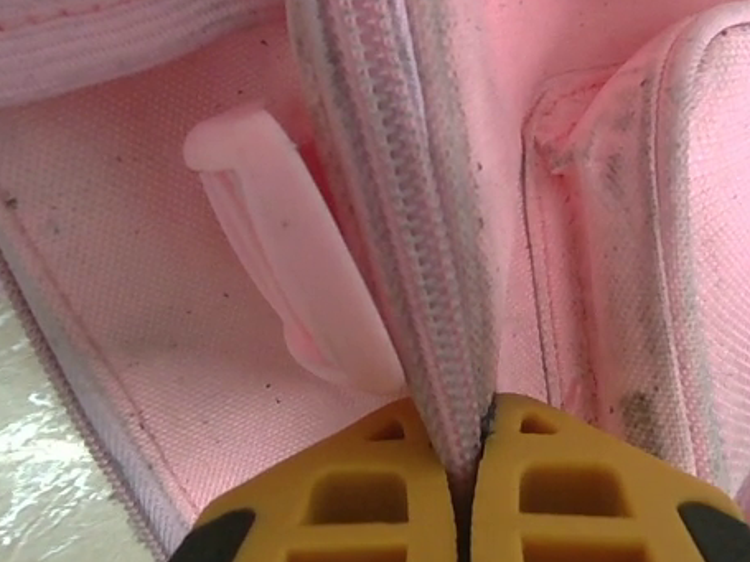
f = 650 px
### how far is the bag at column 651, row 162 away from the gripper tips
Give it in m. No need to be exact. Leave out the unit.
0.07

